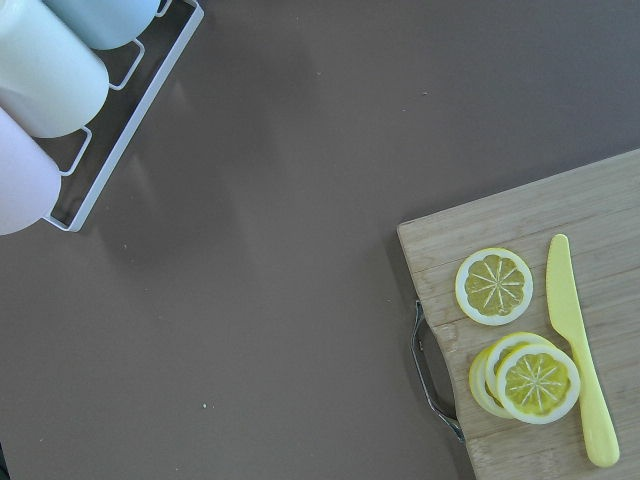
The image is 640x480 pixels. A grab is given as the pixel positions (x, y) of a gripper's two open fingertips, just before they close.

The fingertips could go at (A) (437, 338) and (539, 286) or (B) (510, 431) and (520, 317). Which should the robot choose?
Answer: B

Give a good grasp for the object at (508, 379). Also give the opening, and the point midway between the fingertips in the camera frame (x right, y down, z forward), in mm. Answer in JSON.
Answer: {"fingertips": [[485, 426], [554, 328]], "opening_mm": 90, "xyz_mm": [149, 101, 348]}

